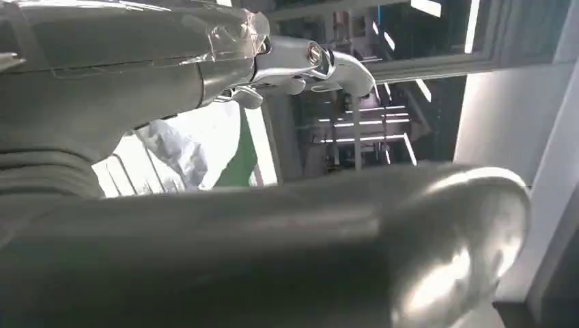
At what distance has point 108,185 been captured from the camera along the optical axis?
0.28m
